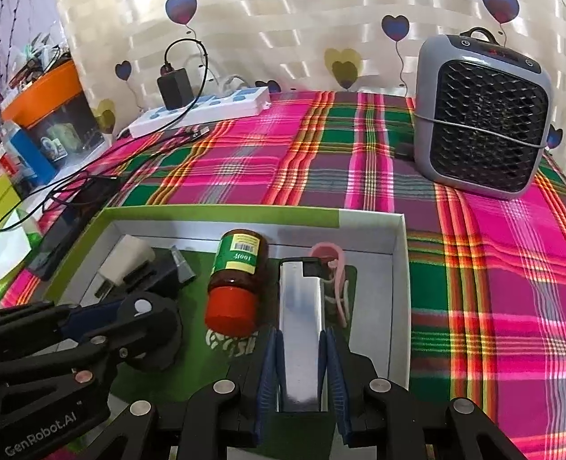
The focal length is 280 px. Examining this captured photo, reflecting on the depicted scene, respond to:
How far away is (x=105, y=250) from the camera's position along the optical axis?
212 mm

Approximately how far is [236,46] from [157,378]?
477mm

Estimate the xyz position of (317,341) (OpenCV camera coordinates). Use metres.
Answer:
(0.015, 0.049, 0.114)

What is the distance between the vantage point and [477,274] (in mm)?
147

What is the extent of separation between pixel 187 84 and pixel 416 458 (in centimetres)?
51.6

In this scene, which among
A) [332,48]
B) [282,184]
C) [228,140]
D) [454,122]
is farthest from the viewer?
[332,48]

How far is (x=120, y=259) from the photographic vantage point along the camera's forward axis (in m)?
0.180

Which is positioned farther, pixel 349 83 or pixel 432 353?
pixel 349 83

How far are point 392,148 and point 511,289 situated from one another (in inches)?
7.21

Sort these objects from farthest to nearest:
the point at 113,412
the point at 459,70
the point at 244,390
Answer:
the point at 459,70 > the point at 113,412 > the point at 244,390

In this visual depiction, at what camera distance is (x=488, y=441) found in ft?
0.131

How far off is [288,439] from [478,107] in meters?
0.239

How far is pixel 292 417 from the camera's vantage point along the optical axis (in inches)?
4.31

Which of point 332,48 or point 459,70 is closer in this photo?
point 459,70

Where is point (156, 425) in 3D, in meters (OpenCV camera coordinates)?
(-0.037, 0.053, 0.058)

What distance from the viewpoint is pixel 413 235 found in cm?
17.9

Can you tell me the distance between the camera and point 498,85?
131mm

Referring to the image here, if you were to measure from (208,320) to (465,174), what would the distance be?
8.35 inches

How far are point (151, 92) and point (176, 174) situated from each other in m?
0.361

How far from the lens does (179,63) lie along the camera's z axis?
0.436 meters

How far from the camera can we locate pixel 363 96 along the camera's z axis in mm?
392

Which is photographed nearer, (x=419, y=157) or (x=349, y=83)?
(x=419, y=157)

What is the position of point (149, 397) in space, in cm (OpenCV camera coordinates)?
(-7.8, 9.2, 12.3)
